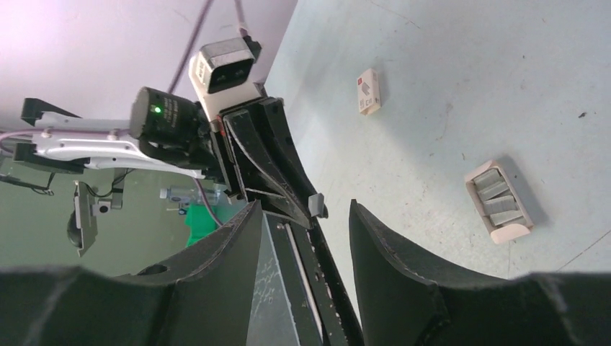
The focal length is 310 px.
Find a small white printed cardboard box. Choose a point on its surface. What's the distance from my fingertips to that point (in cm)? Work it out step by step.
Where the fingertips would meet: at (304, 208), depth ≈ 14.9 cm
Small white printed cardboard box: at (367, 89), depth ≈ 41.5 cm
Ahead = object depth − fingertip depth = 41.5 − 14.9 = 26.6 cm
Right of the fingertips ≈ 8.1 cm
Down from the fingertips ≈ -12.8 cm
Total distance = √(ahead² + right² + down²) = √(26.6² + 8.1² + (-12.8)²) = 30.6 cm
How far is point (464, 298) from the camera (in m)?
0.044
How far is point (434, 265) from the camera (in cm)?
7.6
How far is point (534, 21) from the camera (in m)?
0.260
